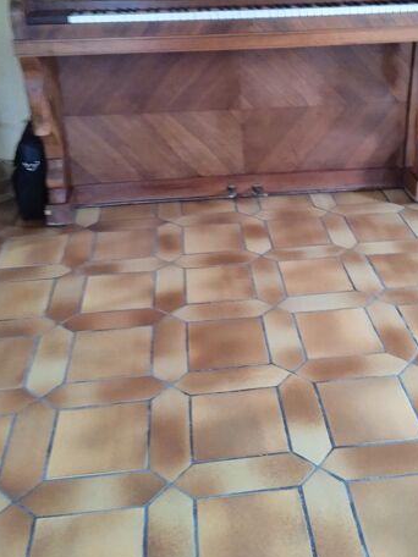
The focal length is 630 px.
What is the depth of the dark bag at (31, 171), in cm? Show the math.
Edge pixels: (28, 120), (31, 222)
True size ≈ 36.6 cm
Size in the image = √((31 − 28)² + (222 − 120)²) = 102 px
Distance = focal length × true size / size in the image = 630 × 36.6 / 102 = 226.1 cm
